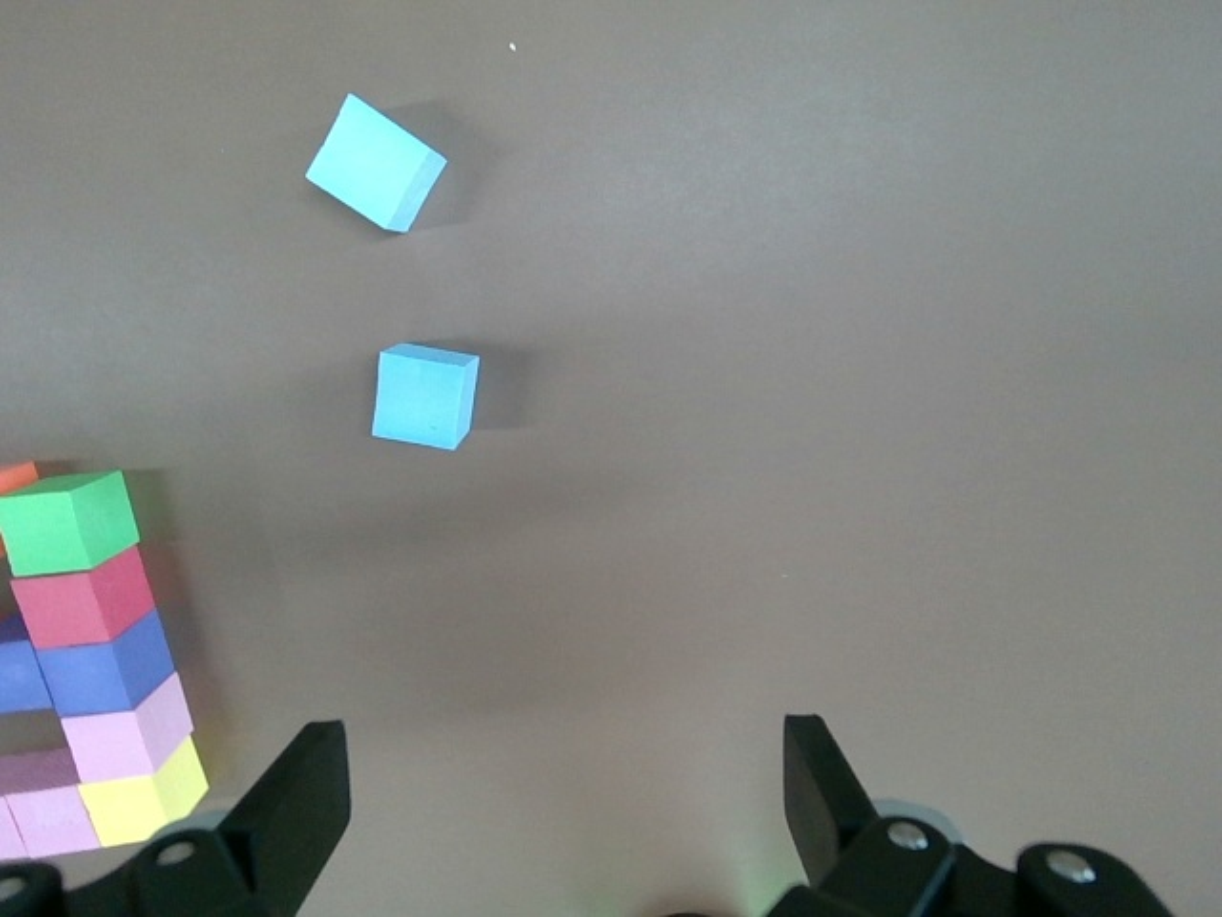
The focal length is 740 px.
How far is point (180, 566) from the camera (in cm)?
61.1
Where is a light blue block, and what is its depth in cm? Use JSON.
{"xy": [371, 163], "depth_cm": 47.4}
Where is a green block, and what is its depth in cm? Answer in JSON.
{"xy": [65, 524], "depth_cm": 53.7}
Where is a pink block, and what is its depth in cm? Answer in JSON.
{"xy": [69, 610], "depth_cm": 55.5}
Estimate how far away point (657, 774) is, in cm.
67.0
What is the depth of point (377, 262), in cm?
54.9
